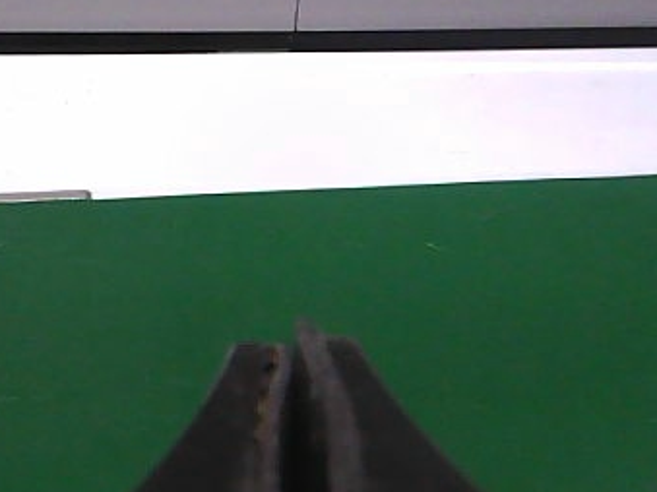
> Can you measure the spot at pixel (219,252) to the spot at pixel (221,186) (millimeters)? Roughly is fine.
125
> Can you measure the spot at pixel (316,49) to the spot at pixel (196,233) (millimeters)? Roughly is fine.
235
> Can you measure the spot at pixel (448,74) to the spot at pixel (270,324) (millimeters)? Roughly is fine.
270
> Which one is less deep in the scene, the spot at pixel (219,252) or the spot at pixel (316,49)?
spot at pixel (219,252)
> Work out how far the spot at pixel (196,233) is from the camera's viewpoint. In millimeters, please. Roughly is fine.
367
